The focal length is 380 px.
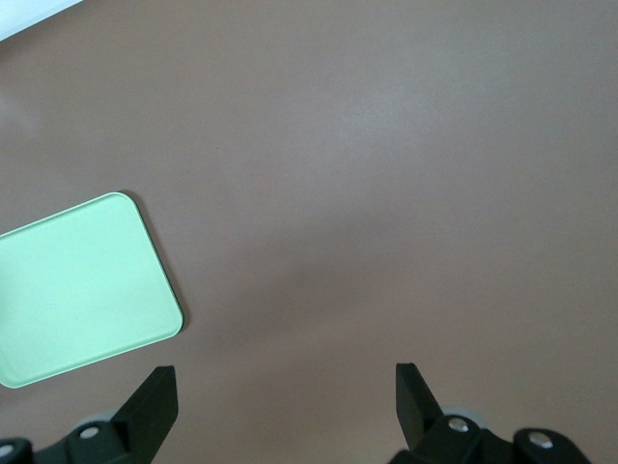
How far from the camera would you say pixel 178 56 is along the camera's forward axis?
1.901ft

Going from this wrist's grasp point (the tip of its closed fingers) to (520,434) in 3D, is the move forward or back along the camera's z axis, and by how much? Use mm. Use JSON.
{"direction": "back", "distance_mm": 66}

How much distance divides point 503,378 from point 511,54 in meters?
0.517

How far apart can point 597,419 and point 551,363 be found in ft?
0.418

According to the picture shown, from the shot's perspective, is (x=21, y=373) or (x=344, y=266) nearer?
(x=344, y=266)

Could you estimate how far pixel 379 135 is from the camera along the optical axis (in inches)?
22.77

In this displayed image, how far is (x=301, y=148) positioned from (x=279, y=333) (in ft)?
1.025

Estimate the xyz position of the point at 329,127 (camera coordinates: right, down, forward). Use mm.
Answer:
(28, -166, 582)

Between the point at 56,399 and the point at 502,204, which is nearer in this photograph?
the point at 502,204

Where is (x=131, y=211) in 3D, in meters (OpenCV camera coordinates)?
(-0.301, -0.037, 0.622)

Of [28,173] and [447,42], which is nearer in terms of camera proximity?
[447,42]

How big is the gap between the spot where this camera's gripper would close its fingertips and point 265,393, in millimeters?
554

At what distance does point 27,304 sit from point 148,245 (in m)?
0.258

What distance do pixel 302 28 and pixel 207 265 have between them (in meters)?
0.404

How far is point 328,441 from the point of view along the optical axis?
67.1cm

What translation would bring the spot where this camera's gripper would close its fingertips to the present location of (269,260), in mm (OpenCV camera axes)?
(-58, -15, 459)

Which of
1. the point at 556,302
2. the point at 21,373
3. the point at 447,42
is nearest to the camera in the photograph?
the point at 447,42

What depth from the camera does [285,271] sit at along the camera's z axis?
0.625 metres

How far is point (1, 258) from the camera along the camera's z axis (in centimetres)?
65.0

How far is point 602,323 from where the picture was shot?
23.72 inches

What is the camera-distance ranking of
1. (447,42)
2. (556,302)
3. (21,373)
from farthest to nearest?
(21,373)
(556,302)
(447,42)

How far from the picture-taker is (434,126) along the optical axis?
57.0cm

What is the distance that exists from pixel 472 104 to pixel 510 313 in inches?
13.38

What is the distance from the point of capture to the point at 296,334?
0.642 m

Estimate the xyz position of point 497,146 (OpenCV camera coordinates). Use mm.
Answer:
(285, -133, 569)

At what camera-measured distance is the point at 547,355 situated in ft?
2.025

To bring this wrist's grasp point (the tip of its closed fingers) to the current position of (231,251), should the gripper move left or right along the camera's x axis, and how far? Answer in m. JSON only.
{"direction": "left", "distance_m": 0.123}
